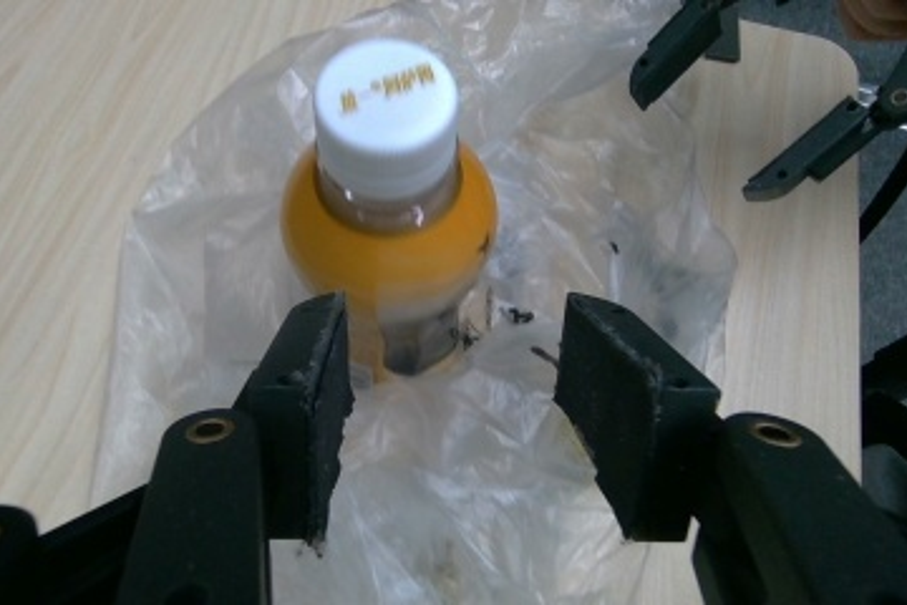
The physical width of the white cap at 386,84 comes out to 0.027 m.
